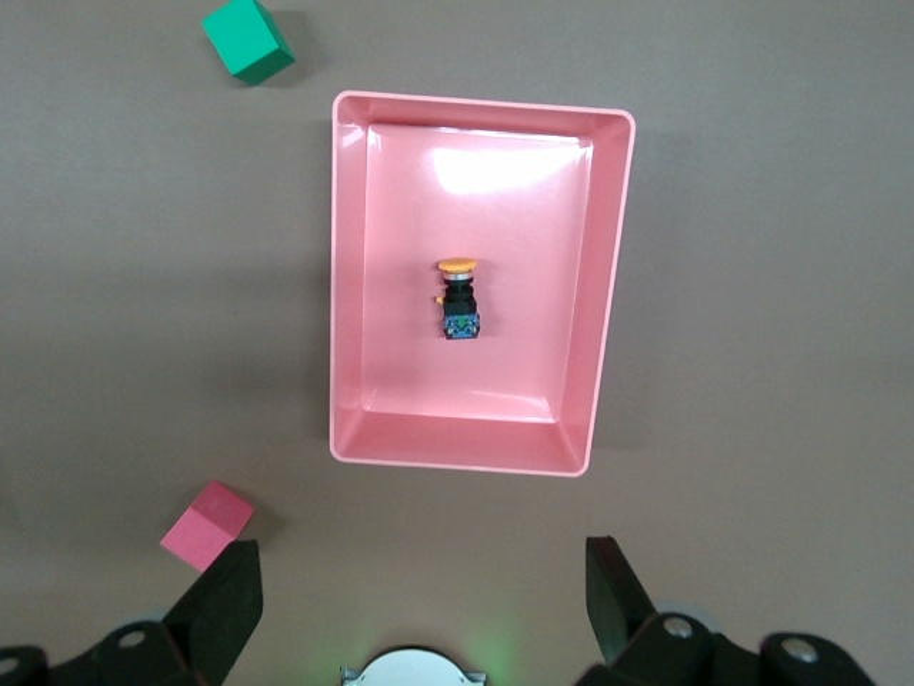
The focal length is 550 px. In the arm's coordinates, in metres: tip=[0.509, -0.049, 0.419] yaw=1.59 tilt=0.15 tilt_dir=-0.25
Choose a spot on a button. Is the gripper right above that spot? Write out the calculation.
Button: pixel (457, 297)
Where the gripper would land: (460, 304)
Error right in the picture ≈ -0.002 m
Error up in the picture ≈ 0.005 m
Picture right, in the arm's axes = (cos(yaw), sin(yaw)) = (cos(1.59), sin(1.59)) = (-0.019, 1.000)
Picture up, in the arm's axes = (-sin(yaw), cos(yaw)) = (-1.000, -0.019)
Move = error right * picture right + error up * picture up = -0.002 * (-0.019, 1.000) + 0.005 * (-1.000, -0.019) = (-0.005, -0.002) m
New position = tip + move = (0.509, -0.049) + (-0.005, -0.002) = (0.504, -0.051) m
Length of the move = sqrt((-0.005)^2 + (-0.002)^2) = 0.005 m
Lined up (within 0.02 m)? 0.005 < 0.02, so yes
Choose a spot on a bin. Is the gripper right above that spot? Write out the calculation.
Bin: pixel (609, 286)
Where the gripper would land: (460, 304)
Error right in the picture ≈ 0.130 m
Error up in the picture ≈ 0.026 m
Picture right, in the arm's axes = (cos(yaw), sin(yaw)) = (cos(1.59), sin(1.59)) = (-0.019, 1.000)
Picture up, in the arm's axes = (-sin(yaw), cos(yaw)) = (-1.000, -0.019)
Move = error right * picture right + error up * picture up = 0.130 * (-0.019, 1.000) + 0.026 * (-1.000, -0.019) = (-0.028, 0.130) m
New position = tip + move = (0.509, -0.049) + (-0.028, 0.130) = (0.481, 0.081) m
Length of the move = sqrt((-0.028)^2 + 0.130^2) = 0.133 m
Lined up (within 0.02 m)? 0.133 >= 0.02, so no
